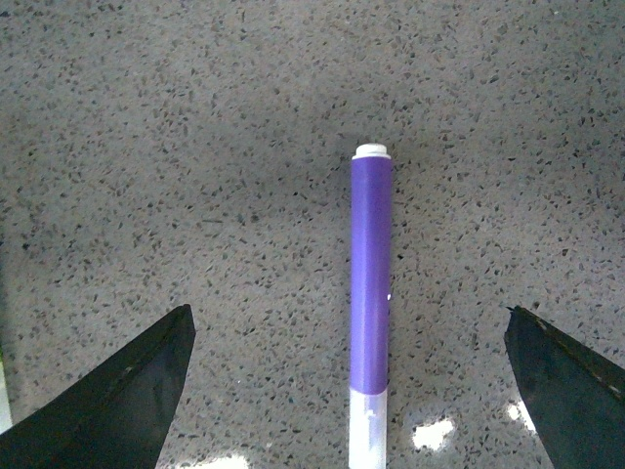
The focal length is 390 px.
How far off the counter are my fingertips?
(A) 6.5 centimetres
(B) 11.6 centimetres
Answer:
(A) 6.5 centimetres
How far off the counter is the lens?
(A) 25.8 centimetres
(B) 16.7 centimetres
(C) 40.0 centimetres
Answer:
(B) 16.7 centimetres
